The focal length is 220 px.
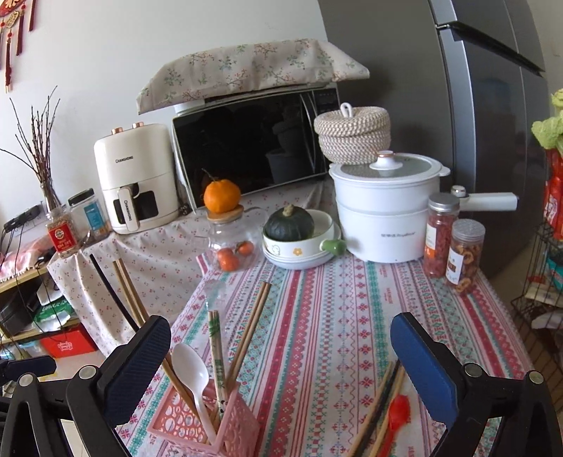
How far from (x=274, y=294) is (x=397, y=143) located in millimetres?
613

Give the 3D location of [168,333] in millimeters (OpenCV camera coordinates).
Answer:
(-52, 44, 104)

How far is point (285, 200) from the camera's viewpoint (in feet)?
2.51

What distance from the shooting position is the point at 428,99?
55.2cm

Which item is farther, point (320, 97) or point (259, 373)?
point (320, 97)

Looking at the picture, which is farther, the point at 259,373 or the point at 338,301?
the point at 338,301

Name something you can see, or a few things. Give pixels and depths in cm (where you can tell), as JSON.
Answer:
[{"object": "pink lattice utensil holder", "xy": [241, 426], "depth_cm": 20.6}, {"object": "white electric pot", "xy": [383, 207], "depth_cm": 43.4}, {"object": "white plastic spoon", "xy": [191, 368], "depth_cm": 21.6}, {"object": "green squash", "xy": [299, 235], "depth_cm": 52.2}, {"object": "glass jar", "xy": [231, 242]}, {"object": "red spoon", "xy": [395, 414], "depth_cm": 22.3}]

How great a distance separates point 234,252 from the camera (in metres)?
0.62

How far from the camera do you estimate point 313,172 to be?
73.4 cm

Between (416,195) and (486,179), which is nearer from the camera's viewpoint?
(416,195)

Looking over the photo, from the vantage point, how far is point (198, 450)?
0.506 feet

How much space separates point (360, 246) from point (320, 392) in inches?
11.96

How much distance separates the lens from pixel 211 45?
2.480 ft

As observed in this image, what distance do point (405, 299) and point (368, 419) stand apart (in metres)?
0.23

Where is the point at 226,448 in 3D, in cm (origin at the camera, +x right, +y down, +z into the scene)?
(-4.9, 18.7, 16.9)

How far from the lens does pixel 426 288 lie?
1.358ft

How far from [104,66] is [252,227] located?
86.3cm

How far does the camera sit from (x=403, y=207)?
421 millimetres
